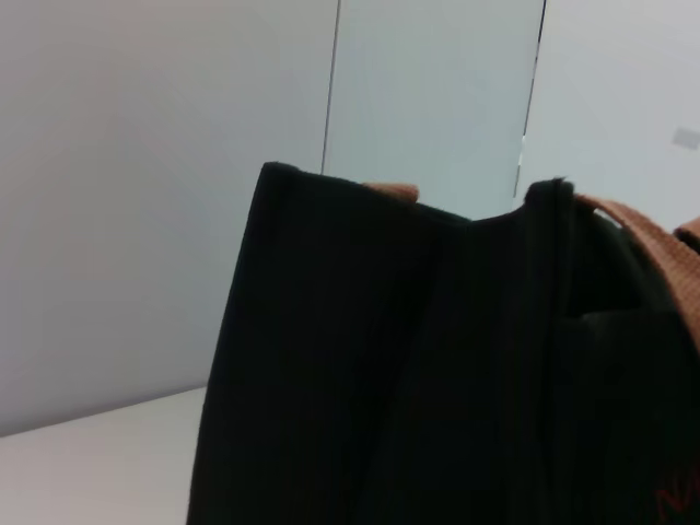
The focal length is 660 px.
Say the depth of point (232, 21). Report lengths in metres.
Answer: Roughly 0.489 metres
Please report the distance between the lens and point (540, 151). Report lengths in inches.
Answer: Roughly 33.3 inches
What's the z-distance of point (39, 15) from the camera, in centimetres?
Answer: Roughly 40.4 centimetres
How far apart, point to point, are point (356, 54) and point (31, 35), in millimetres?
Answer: Roughly 269 millimetres
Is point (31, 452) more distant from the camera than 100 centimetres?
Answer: No
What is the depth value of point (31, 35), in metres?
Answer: Roughly 0.404 metres
